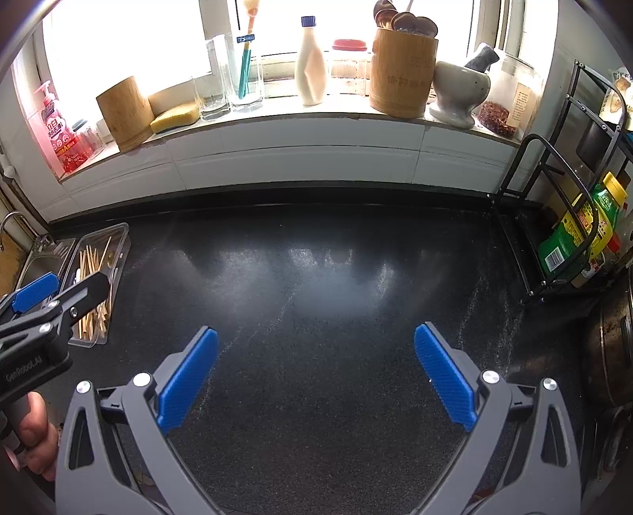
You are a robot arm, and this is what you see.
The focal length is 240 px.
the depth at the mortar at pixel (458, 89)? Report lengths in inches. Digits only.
9.8
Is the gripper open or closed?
The gripper is open.
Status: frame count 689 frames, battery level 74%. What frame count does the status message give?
The frame count is 689 frames.
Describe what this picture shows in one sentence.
A gripper with blue pads is held over a bare black kitchen counter, with a tray of wooden sticks on the left, a black rack on the right and jars, utensils and a mortar on the windowsill behind.
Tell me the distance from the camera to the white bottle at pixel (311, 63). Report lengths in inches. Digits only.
10.7
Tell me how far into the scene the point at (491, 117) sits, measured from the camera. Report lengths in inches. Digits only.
11.6
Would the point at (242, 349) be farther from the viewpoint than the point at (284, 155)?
no
